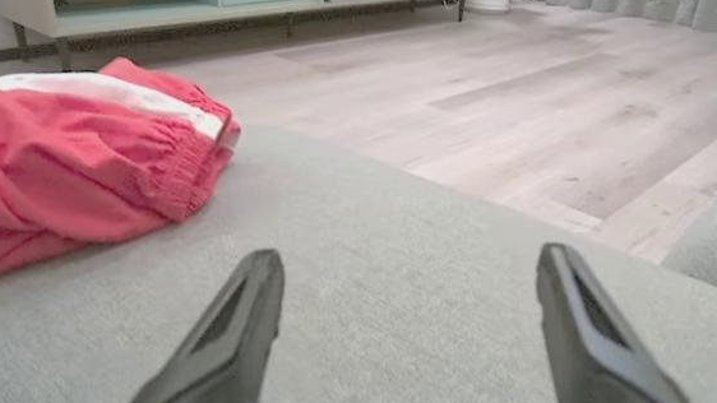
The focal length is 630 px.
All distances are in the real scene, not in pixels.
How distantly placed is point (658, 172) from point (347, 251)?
52.43 inches

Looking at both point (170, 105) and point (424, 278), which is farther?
point (170, 105)

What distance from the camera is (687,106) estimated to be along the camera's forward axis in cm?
198.3

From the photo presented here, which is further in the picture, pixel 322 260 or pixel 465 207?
pixel 465 207

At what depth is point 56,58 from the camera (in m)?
2.149

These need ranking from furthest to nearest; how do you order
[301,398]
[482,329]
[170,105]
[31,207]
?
[170,105] > [31,207] > [482,329] > [301,398]

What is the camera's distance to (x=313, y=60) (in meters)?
2.296

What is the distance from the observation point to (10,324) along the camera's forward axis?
31.5cm

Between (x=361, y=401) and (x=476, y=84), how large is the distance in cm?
194.7

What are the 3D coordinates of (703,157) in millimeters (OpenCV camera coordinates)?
(899, -115, 1582)

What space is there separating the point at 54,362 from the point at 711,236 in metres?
0.516

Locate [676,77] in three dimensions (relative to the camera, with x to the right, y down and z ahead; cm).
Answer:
(121.3, -47.5, 232.9)

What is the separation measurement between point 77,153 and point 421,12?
3109 mm

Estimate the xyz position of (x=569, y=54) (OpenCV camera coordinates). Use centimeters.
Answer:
(87.4, -61.1, 256.7)

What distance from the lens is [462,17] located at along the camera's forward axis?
3168 mm

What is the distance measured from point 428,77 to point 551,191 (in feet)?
3.029

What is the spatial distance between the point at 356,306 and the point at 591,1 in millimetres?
3826

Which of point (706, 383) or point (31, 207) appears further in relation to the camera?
point (31, 207)

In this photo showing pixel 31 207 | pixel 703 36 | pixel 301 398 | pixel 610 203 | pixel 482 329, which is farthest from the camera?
pixel 703 36

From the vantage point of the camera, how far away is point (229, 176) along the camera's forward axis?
488 millimetres

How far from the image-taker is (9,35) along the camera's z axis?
2.103 m

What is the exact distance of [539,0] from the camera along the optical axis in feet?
12.644

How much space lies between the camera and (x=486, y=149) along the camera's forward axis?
5.188ft
